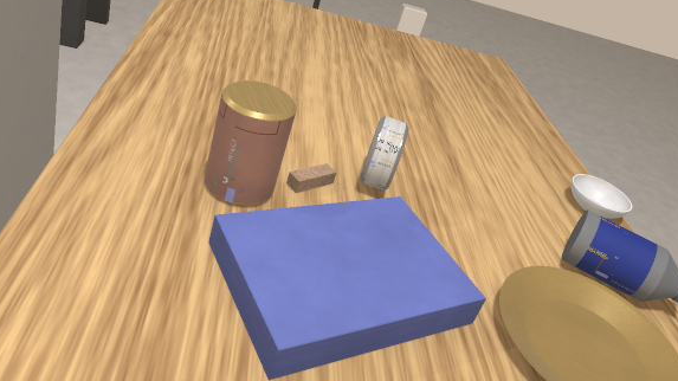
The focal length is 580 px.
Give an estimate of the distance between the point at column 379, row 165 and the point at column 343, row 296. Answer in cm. 19.9 cm.
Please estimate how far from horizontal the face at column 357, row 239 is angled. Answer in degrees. 0°.
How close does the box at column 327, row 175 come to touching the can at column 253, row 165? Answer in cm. 1.8 cm.
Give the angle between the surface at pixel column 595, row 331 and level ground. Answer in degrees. 0°.
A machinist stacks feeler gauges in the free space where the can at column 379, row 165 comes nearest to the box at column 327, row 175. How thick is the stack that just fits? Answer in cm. 2.8 cm.
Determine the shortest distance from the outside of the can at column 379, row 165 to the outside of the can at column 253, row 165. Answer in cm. 9.7 cm.
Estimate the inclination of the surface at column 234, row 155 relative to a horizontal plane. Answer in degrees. 90°.
